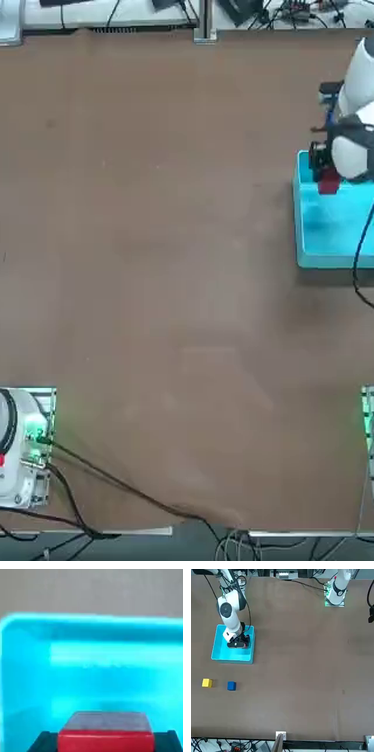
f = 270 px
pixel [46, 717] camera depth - 27.0 cm
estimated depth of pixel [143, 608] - 26.2 cm
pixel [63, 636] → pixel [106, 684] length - 6.5 cm
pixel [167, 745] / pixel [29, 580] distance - 21.1 cm
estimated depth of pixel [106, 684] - 27.2 cm
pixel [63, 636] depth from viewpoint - 26.9 cm
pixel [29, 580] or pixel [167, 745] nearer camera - pixel [167, 745]
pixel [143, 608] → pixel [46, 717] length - 14.6 cm
